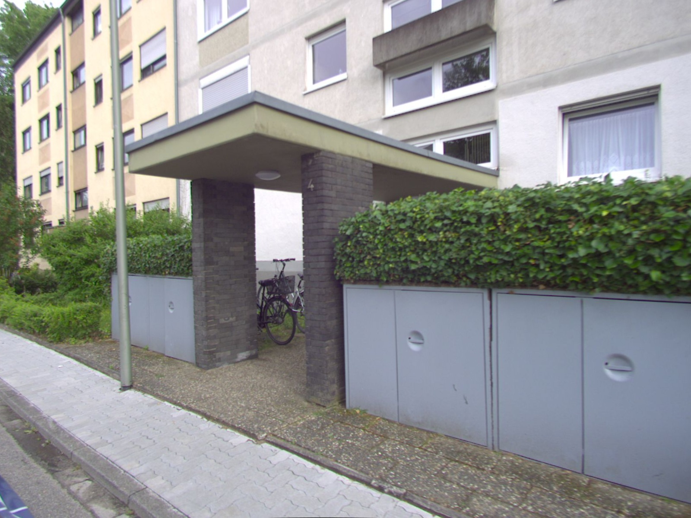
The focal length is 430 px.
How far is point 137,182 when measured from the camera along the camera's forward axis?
1518 cm

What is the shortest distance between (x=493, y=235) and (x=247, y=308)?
11.4ft

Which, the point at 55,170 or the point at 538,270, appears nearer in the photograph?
the point at 538,270

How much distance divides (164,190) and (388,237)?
1248cm

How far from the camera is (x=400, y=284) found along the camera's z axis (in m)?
3.44

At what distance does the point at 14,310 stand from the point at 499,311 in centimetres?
895

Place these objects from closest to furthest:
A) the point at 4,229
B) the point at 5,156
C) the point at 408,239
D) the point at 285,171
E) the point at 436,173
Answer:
the point at 408,239 < the point at 285,171 < the point at 436,173 < the point at 4,229 < the point at 5,156

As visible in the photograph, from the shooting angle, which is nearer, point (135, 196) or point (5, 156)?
point (135, 196)

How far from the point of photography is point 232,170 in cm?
457

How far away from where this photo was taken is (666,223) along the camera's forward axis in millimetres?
2310

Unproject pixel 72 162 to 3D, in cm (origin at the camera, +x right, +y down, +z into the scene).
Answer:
(-1286, -439, 1967)

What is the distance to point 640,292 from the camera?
8.07 ft

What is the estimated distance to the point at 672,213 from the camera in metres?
2.34

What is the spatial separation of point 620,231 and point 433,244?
44.8 inches

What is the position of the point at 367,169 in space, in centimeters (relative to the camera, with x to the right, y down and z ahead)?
(22, -86, 430)

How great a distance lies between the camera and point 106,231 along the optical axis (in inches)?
392

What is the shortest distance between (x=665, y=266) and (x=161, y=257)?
5377 millimetres

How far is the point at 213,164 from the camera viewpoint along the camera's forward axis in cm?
429

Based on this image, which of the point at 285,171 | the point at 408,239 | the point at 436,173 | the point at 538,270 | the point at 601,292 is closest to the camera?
the point at 601,292

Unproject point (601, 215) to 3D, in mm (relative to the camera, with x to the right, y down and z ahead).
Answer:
(1467, -244, 2548)

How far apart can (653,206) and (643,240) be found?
18cm

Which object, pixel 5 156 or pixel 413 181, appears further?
pixel 5 156

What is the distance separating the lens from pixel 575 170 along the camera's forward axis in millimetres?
6661
